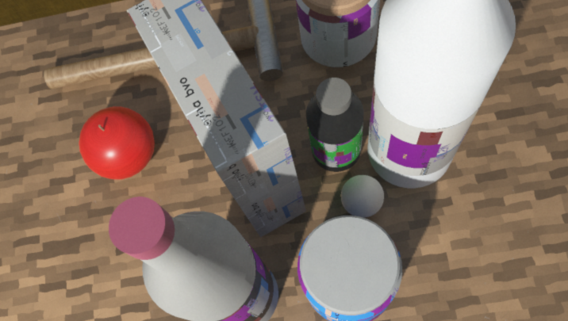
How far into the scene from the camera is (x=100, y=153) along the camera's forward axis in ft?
1.832

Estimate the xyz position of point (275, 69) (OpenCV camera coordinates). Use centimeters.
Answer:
(-0.9, -10.1, 61.9)

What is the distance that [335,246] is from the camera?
1.532 feet

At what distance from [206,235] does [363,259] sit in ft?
0.531

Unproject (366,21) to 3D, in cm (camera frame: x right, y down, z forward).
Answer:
(8.3, -14.1, 56.6)

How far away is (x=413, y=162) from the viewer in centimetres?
50.8

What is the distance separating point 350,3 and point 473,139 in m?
0.195

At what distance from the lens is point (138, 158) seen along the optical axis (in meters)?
0.573

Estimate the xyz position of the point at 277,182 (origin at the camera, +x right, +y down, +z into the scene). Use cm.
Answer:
(-0.6, 1.9, 46.3)

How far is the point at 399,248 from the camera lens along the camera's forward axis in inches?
22.06

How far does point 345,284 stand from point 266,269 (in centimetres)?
7.4

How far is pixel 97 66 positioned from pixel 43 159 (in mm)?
125

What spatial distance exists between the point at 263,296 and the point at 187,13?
0.239 meters

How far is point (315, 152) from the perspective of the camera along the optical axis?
0.570m

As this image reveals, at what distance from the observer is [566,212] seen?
55.6 cm

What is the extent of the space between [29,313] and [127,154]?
0.658 ft

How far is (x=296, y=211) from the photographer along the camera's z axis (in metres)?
0.564

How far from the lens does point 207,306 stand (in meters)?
0.365
